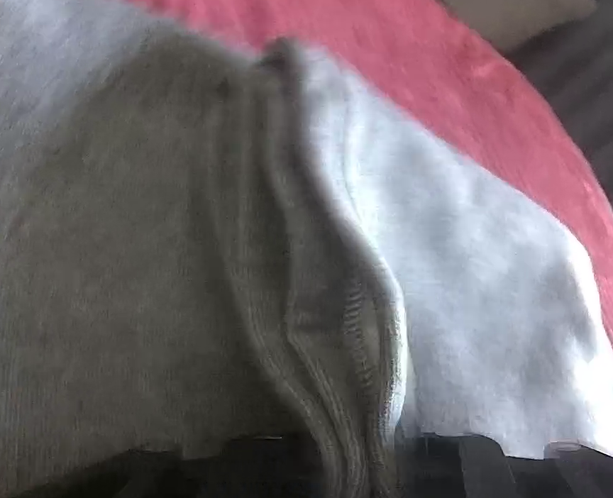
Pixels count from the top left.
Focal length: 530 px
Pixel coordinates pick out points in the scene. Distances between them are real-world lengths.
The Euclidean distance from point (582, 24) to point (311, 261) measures 1638 mm.
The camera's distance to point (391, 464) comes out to 106 mm.
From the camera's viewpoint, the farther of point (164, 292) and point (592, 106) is point (592, 106).
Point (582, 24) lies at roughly 1360 mm from the camera.
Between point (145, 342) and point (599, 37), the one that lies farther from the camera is point (599, 37).
